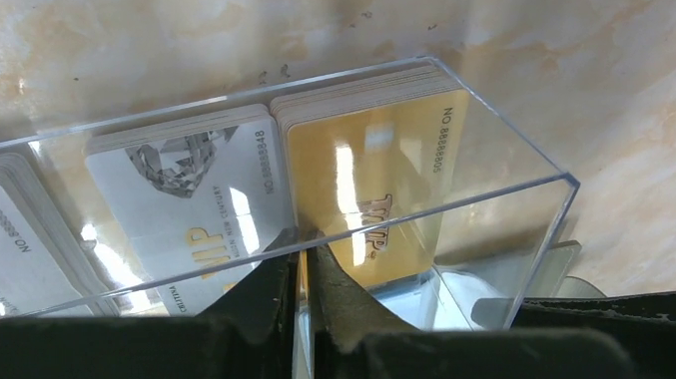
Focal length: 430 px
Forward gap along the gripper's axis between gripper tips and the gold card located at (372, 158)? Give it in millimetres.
10 millimetres

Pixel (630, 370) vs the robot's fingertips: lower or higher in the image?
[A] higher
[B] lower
B

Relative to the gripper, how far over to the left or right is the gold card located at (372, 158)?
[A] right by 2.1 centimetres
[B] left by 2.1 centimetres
A

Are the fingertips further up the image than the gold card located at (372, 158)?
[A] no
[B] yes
A

